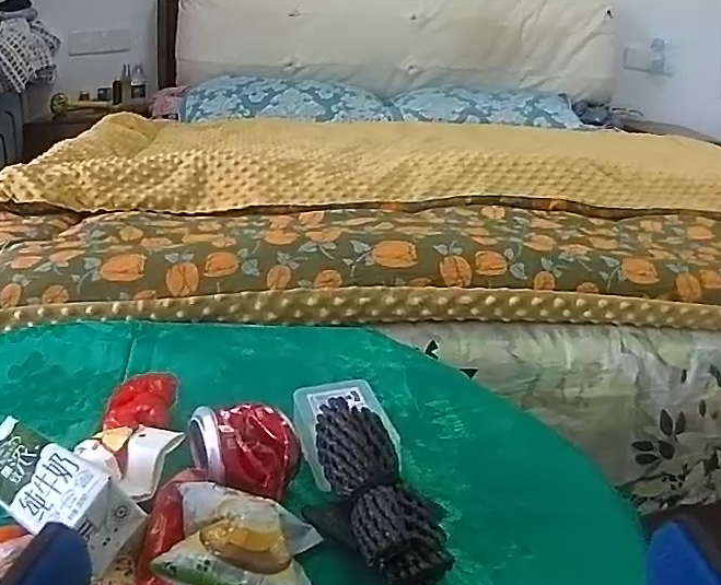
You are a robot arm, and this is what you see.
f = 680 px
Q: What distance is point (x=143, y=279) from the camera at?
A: Point (x=143, y=279) lies at roughly 26.9 in from the camera.
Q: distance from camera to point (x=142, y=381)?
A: The estimated depth of point (x=142, y=381) from the camera is 19.4 in.
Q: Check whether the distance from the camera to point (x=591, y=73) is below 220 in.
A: Yes.
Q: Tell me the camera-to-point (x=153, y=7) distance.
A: From where the picture was taken, point (x=153, y=7) is about 94.6 in away.
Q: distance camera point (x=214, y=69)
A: Along the camera's viewing axis, point (x=214, y=69) is 92.2 in out.
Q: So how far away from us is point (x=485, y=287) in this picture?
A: In this image, the depth of point (x=485, y=287) is roughly 28.8 in.
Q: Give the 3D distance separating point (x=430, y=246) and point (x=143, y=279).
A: Going straight from point (x=430, y=246) to point (x=143, y=279) covers 12.4 in.
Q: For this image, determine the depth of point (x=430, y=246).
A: Along the camera's viewing axis, point (x=430, y=246) is 29.6 in out.
